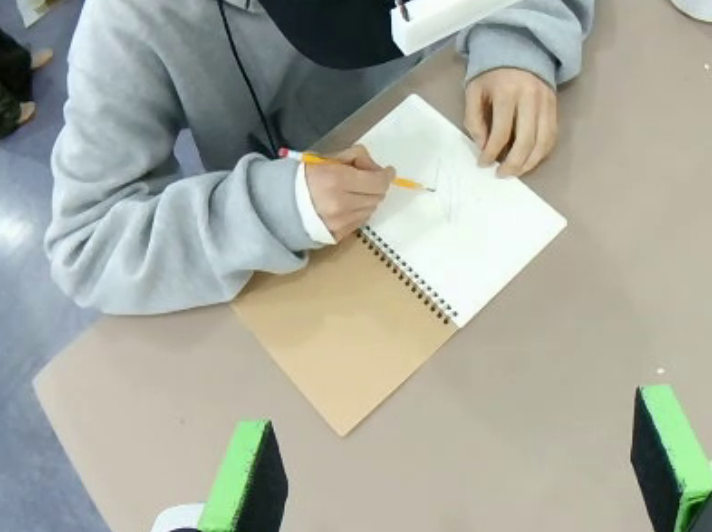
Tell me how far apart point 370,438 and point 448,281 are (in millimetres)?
155

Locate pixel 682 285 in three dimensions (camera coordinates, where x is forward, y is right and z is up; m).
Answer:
(0.536, 0.290, -0.020)

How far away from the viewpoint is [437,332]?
57.0cm

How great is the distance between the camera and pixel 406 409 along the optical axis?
1.821 ft

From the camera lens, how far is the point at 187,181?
57.8 cm

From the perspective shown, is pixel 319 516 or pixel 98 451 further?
pixel 98 451

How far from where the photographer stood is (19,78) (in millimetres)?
1884

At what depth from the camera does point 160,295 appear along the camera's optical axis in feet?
1.921

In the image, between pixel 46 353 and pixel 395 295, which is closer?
pixel 395 295

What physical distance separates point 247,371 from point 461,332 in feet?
0.649

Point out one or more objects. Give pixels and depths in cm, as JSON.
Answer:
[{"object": "notebook", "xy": [484, 221], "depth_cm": 59.3}, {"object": "table", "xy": [692, 247], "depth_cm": 54.4}]

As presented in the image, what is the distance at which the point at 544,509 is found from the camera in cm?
50.5

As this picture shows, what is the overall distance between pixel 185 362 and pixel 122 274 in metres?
0.104

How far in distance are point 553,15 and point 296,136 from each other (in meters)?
0.357

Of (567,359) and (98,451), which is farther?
(98,451)

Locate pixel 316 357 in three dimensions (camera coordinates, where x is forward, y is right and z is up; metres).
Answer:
(0.585, -0.036, -0.082)

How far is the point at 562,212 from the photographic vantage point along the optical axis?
581 mm

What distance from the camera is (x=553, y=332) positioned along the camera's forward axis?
550 mm
